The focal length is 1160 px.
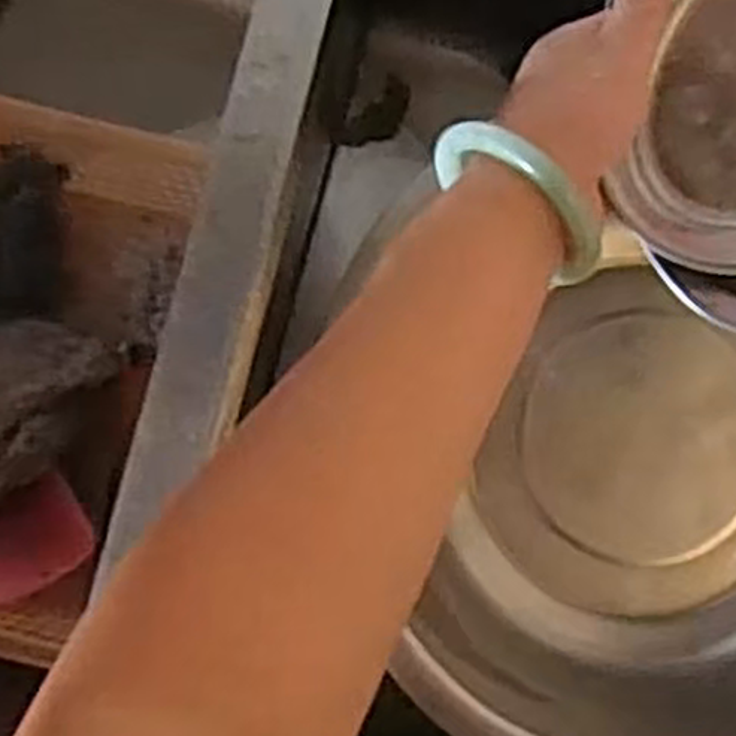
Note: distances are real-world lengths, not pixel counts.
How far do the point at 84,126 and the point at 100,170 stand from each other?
0.086 feet

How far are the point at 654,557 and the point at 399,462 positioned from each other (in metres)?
0.358

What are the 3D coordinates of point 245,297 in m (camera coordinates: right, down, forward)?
(-0.050, -0.030, 0.506)

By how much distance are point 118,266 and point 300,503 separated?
15.83 inches

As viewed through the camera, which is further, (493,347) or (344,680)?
(493,347)

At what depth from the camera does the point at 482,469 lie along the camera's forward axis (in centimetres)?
69.8

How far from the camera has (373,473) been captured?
362 millimetres

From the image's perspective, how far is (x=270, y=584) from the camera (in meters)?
0.328

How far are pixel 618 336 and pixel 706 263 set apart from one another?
0.224 metres

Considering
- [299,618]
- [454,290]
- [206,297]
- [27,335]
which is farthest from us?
[27,335]

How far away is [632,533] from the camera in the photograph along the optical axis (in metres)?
0.683

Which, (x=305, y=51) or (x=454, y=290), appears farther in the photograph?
(x=305, y=51)

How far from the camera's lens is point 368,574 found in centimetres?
35.9

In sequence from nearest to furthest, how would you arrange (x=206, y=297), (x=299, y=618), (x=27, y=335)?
(x=299, y=618) → (x=206, y=297) → (x=27, y=335)

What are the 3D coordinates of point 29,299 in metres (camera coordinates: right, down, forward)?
(-0.184, -0.039, 0.685)

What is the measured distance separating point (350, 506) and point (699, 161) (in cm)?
23.3

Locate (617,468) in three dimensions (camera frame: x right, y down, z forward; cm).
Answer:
(15.1, 6.1, 68.9)

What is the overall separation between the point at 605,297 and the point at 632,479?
0.371 feet

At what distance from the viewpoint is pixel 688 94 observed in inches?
18.87

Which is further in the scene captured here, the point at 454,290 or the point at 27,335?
the point at 27,335

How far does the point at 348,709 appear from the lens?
34.9 cm

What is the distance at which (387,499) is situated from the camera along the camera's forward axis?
0.366 meters

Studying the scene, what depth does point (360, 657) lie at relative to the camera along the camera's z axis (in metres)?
0.355
